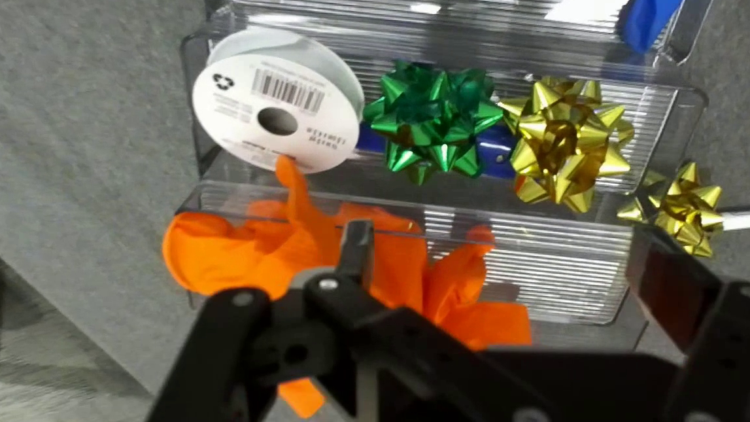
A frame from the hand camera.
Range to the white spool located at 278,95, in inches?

8.7 inches

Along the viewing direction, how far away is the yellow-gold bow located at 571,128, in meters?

0.229 meters

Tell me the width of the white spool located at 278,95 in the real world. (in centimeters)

7.4 centimeters

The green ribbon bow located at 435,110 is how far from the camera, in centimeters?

22.7 centimeters

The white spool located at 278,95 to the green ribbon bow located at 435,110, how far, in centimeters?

7.3 centimeters

